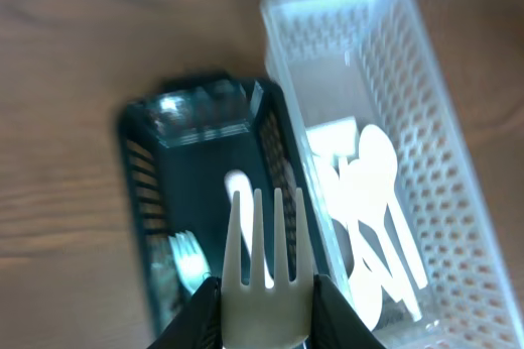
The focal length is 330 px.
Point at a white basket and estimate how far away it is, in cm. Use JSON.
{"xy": [353, 65], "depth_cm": 34.9}
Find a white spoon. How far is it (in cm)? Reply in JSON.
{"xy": [378, 155], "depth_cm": 32.9}
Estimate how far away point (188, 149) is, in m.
0.32
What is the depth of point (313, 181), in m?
0.25
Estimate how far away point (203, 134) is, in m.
0.32
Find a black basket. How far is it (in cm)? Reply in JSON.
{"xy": [206, 130], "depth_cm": 31.4}
